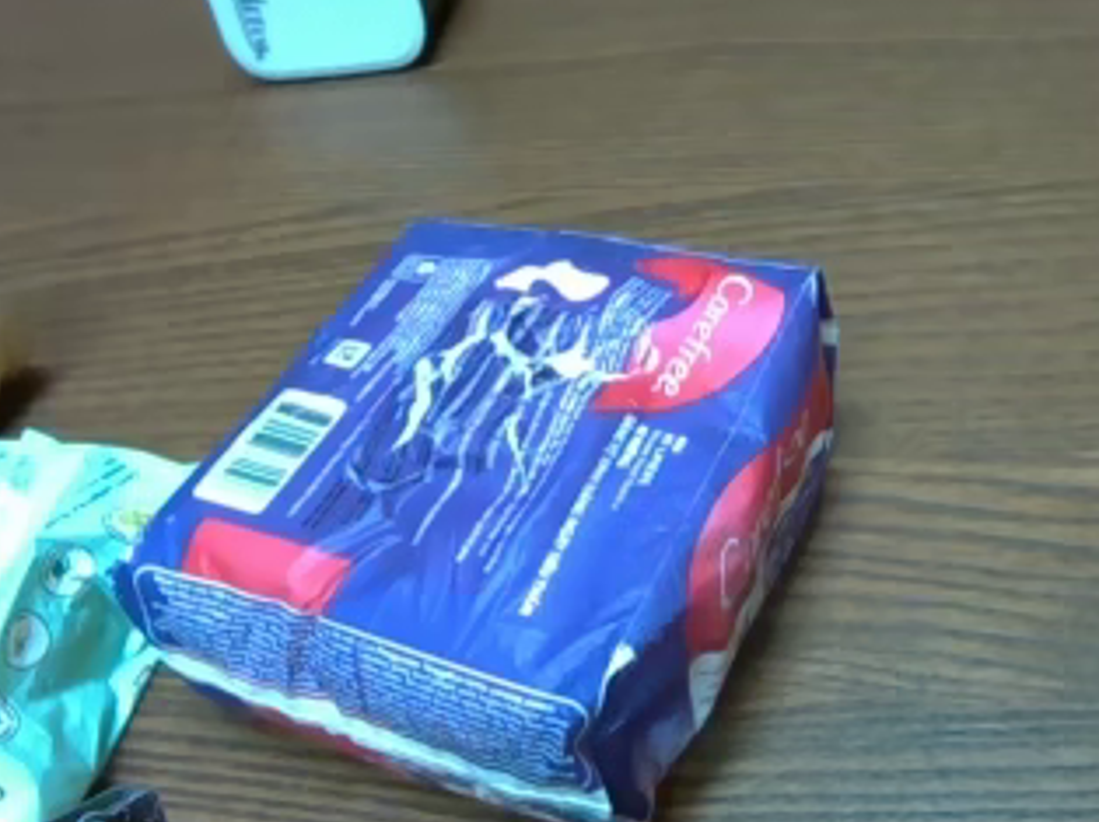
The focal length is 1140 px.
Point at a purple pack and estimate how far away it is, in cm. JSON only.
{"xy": [460, 561], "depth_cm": 21.6}
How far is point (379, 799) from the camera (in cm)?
24.8
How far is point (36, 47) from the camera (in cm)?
54.9
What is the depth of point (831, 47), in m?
0.444
